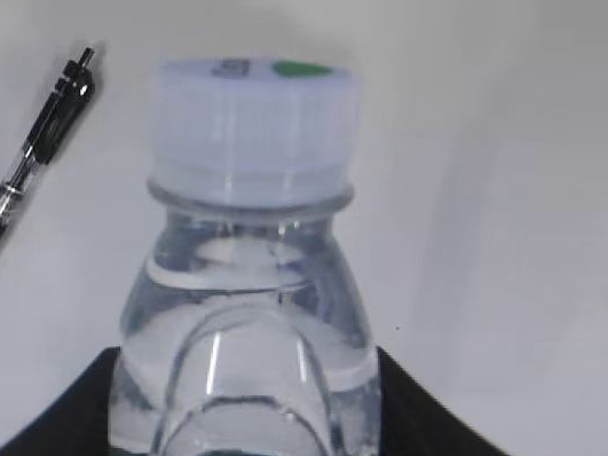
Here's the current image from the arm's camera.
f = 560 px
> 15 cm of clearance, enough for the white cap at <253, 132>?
Yes
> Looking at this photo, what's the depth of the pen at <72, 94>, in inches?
About 10.2 in
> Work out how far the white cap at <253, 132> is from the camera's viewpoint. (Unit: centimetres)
About 27.5 cm
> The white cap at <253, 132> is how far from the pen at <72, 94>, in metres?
About 0.086 m
